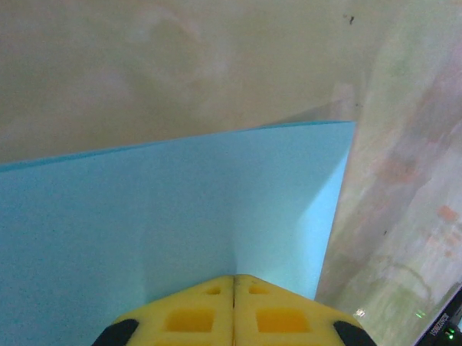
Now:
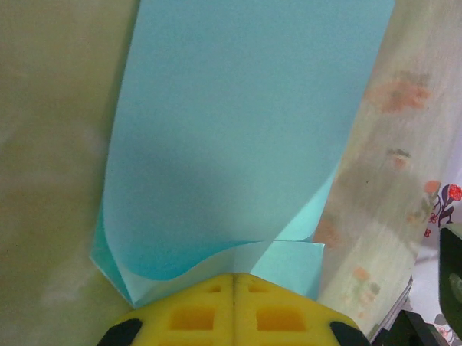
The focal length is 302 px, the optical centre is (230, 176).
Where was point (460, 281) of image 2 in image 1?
out of view
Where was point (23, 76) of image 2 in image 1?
out of view
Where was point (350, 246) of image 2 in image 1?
[376, 286]
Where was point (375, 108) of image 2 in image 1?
[378, 173]
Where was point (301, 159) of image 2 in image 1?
hidden
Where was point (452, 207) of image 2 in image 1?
out of view
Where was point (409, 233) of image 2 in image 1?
out of view
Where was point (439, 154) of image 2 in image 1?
out of view
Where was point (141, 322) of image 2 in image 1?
on the gripper
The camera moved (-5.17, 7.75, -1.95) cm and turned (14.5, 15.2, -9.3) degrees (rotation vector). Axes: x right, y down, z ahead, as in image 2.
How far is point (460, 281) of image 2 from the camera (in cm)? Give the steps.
Match in image 1: out of view, so can't triangulate
Depth ~ 10.1 cm
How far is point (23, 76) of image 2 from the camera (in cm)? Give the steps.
Match in image 1: out of view, so can't triangulate
Depth ~ 4.2 cm
